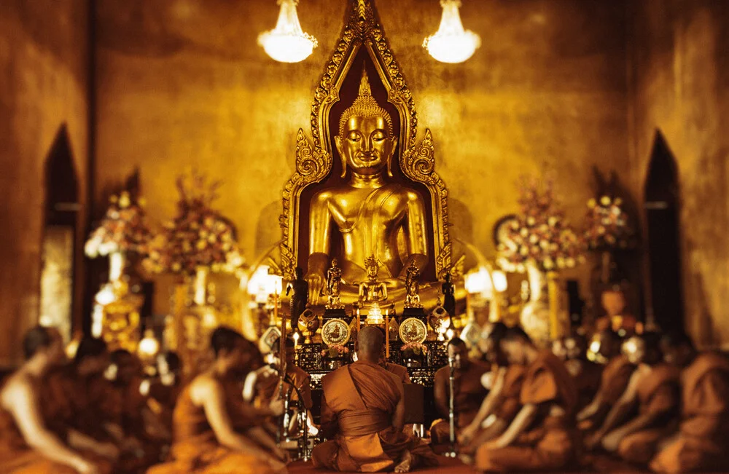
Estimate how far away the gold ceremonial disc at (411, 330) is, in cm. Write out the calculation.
Edge pixels: (398, 330), (427, 330)
True size ≈ 24.2 cm
Size in pixels = 427 - 398 = 29 px
Focal length ≈ 760 px
Distance from the camera = focal length × true size / size in pixels = 760 × 24.2 / 29 = 634.2 cm
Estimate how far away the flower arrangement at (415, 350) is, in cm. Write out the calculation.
Edge pixels: (400, 350), (427, 347)
True size ≈ 22.3 cm
Size in pixels = √((427 - 400)² + (350 - 347)²) = 27 px
Distance from the camera = focal length × true size / size in pixels = 760 × 22.3 / 27 = 627.7 cm
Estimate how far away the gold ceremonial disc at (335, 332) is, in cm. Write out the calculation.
Edge pixels: (321, 332), (350, 332)
True size ≈ 24.6 cm
Size in pixels = 350 - 321 = 29 px
Distance from the camera = focal length × true size / size in pixels = 760 × 24.6 / 29 = 644.7 cm
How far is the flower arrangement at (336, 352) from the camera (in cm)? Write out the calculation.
Edge pixels: (320, 354), (348, 349)
True size ≈ 24.0 cm
Size in pixels = √((348 - 320)² + (354 - 349)²) = 28 px
Distance from the camera = focal length × true size / size in pixels = 760 × 24.0 / 28 = 651.4 cm
